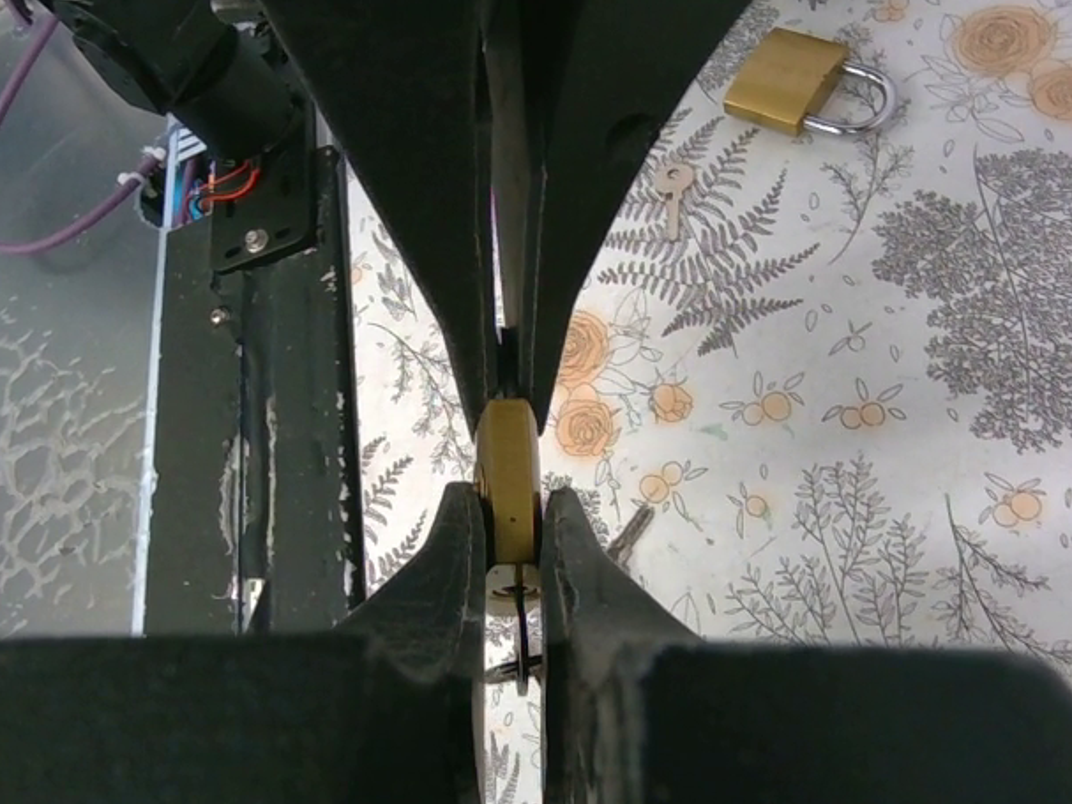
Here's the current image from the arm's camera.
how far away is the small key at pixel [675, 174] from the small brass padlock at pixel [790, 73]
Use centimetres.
6.7
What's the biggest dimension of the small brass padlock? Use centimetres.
7.2
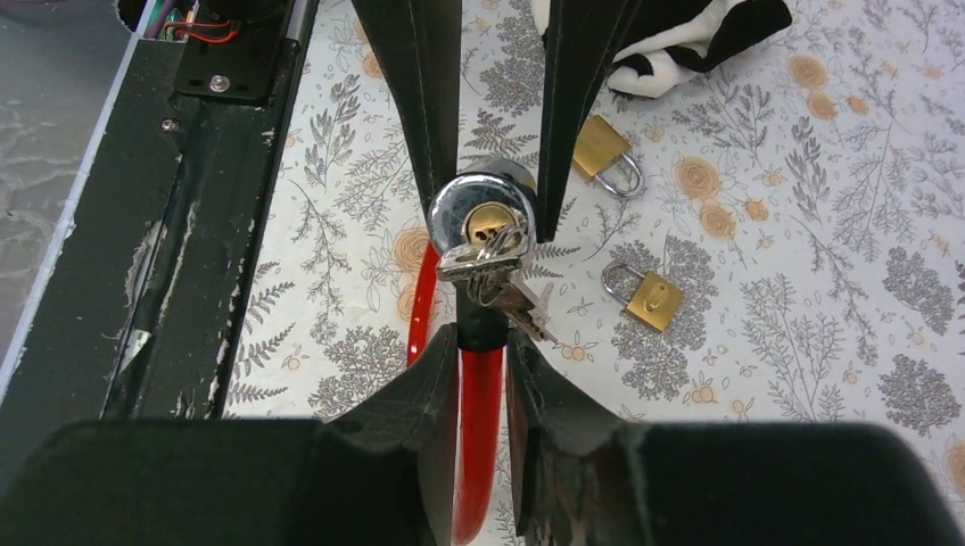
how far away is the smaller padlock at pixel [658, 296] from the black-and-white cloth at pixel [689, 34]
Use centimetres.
21.4
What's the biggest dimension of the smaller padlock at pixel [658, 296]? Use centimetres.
5.9
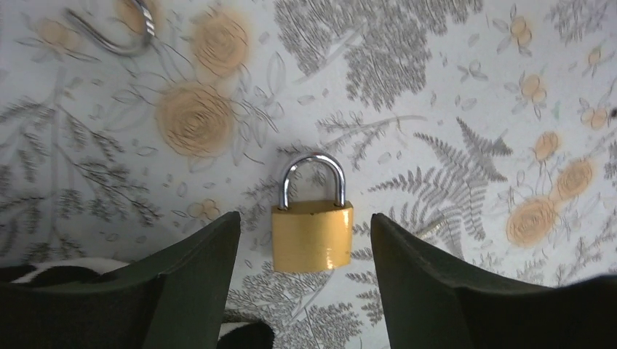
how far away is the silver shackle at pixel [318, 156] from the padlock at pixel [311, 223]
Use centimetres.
3.8
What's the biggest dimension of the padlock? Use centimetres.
7.0
